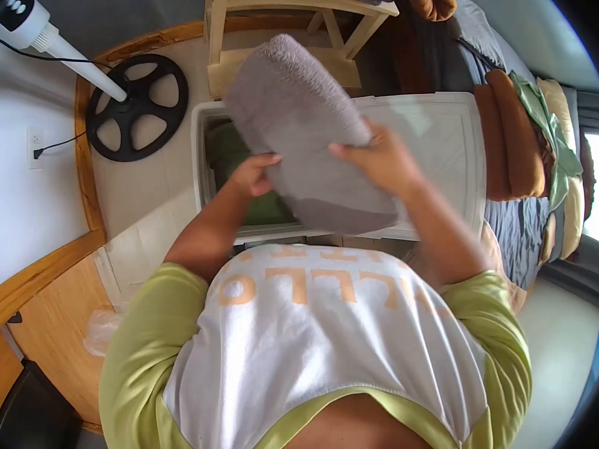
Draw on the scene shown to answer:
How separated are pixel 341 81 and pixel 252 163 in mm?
477

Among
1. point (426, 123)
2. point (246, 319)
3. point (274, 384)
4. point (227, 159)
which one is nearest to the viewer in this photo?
point (274, 384)

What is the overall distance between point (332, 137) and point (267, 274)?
16.8 cm

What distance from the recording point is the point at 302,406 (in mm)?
114

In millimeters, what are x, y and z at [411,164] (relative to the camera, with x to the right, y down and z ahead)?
(142, -74, 258)

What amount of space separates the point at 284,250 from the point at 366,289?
95 mm

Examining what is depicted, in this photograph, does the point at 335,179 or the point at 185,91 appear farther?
the point at 185,91

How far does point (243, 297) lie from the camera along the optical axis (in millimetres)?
189

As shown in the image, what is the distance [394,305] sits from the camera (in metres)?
0.19

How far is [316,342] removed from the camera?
0.529 ft

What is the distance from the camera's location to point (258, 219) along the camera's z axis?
0.69 metres

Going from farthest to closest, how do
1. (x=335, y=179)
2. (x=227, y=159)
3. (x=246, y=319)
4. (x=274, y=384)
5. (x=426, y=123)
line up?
(x=227, y=159)
(x=426, y=123)
(x=335, y=179)
(x=246, y=319)
(x=274, y=384)

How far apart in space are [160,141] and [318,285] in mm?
730

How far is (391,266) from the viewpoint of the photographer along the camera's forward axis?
9.36 inches

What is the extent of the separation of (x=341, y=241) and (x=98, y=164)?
3.237ft

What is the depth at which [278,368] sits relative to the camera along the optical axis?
139mm

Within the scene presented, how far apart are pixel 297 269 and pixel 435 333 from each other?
0.490 feet

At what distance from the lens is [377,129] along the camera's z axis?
0.25 m

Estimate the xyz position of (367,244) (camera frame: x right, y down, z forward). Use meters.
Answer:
(0.254, 0.075, 0.834)

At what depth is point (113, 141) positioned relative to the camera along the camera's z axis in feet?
1.79

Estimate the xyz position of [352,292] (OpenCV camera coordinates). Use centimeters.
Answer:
(4.9, 6.2, 20.1)

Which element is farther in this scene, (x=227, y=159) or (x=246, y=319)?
(x=227, y=159)
